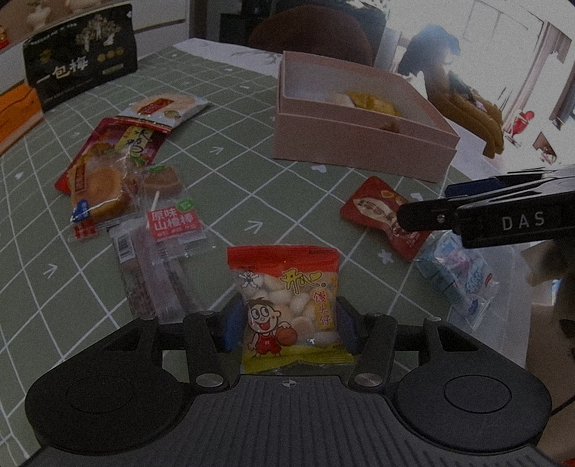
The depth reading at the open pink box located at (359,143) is 241 millimeters.
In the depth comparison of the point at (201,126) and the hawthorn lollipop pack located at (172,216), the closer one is the hawthorn lollipop pack located at (172,216).
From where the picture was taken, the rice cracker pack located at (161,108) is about 255 millimeters away.
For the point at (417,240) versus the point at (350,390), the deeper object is the point at (417,240).
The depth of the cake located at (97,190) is 179 millimeters.
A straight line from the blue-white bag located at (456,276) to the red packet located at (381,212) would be 83 millimeters long.
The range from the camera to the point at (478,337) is 166 millimeters.
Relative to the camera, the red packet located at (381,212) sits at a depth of 213 millimeters.
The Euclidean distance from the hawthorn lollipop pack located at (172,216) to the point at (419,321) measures 198 millimeters.
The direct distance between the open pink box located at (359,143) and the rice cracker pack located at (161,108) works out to 219 millimeters.
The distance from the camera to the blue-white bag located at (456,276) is 181 millimeters.
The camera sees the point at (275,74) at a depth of 415 millimeters.
